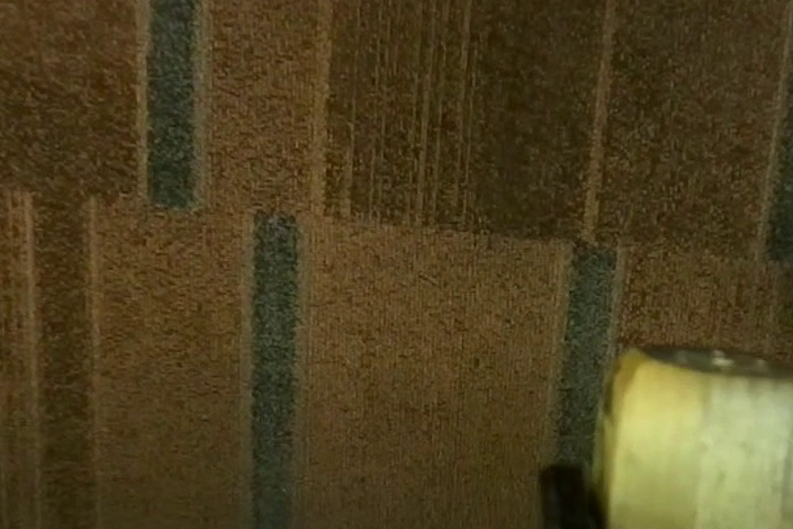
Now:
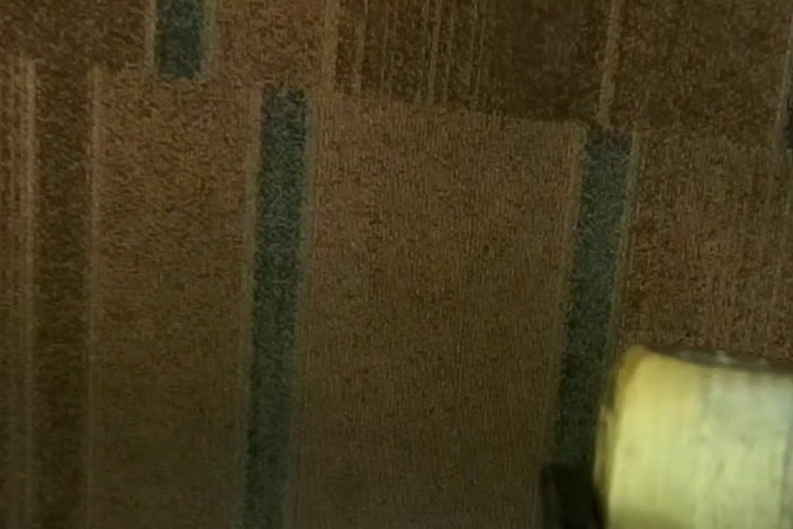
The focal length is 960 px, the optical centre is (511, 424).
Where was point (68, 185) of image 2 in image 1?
[69, 311]
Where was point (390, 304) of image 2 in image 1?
[385, 416]
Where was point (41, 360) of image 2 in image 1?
[49, 476]
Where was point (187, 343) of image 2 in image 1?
[190, 457]
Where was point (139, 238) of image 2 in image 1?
[139, 360]
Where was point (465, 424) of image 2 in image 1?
[461, 528]
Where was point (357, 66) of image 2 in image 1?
[346, 191]
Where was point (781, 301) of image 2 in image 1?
hidden
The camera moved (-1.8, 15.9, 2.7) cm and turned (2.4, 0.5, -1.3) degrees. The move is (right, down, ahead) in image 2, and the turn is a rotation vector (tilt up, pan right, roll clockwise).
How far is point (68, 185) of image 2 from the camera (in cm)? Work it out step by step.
Match in image 1: (69, 311)
Lens distortion: small
Without the rotation = (69, 311) rotated by (-2.4, -0.5, 1.3) degrees = (63, 341)
Parallax in y = 341 - 185 = 156 px
Pixels from centre = 341 - 424 = -83 px
Depth = (focal length * move down - pixels from centre * move ahead) / parallax = (960 * 15.9 - (-83) * 2.7) / 156 = (15264 - (-224.1)) / 156 = 15488.1 / 156 = 99.3 cm
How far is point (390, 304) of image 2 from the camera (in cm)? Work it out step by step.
Match in image 1: (385, 416)
Lens distortion: small
Without the rotation = (385, 416) rotated by (-2.4, -0.5, 1.3) degrees = (376, 453)
Parallax in y = 453 - 304 = 149 px
Pixels from centre = 453 - 424 = 29 px
Depth = (focal length * move down - pixels from centre * move ahead) / parallax = (960 * 15.9 - 29 * 2.7) / 149 = (15264 - 78.3) / 149 = 15185.7 / 149 = 101.9 cm
